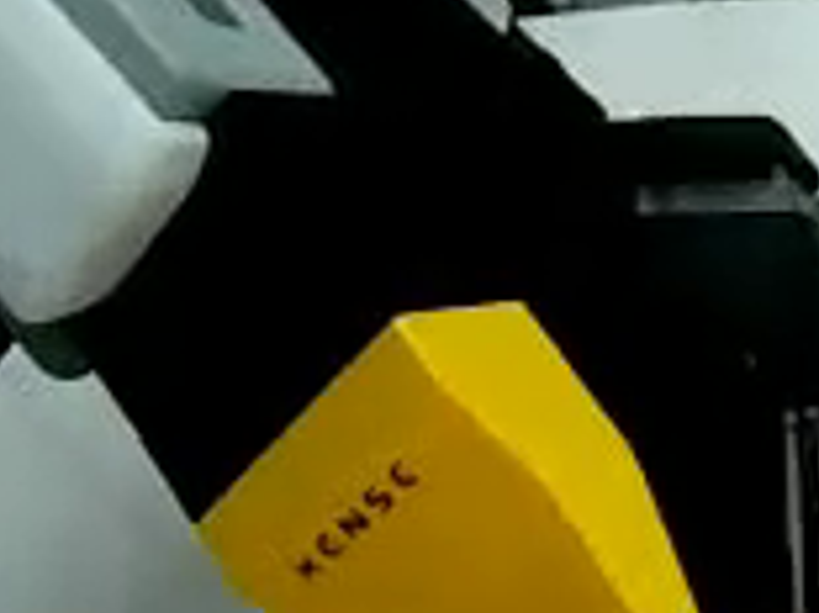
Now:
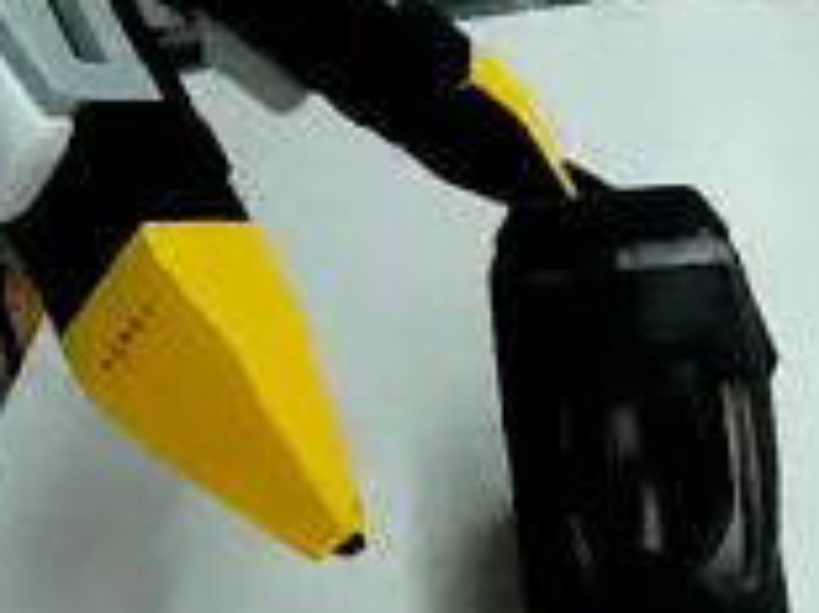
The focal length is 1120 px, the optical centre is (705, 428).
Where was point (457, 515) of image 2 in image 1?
hidden
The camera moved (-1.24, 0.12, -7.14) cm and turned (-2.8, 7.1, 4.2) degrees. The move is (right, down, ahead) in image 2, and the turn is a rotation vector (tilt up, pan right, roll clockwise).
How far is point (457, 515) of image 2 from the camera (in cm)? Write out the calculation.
Match in image 1: hidden, so can't triangulate
Depth by eye ≈ 25.6 cm
